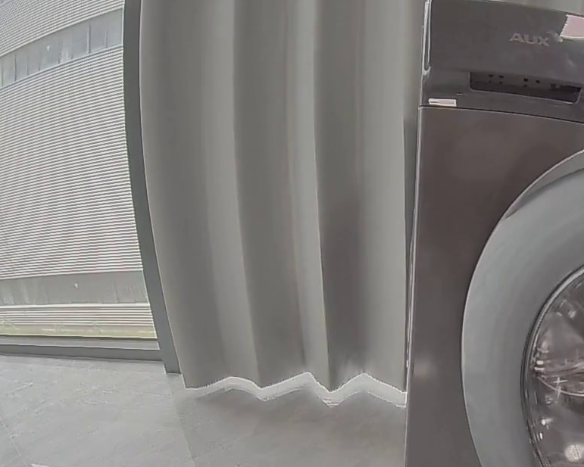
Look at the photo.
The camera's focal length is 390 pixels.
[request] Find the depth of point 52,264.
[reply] 157.1 centimeters
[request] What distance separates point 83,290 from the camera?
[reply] 156.1 centimeters
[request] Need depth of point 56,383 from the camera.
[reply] 135.6 centimeters
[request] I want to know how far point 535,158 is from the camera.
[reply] 38.9 centimeters
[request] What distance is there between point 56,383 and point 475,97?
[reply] 158.3 centimeters
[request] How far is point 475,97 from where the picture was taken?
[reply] 39.9 centimeters
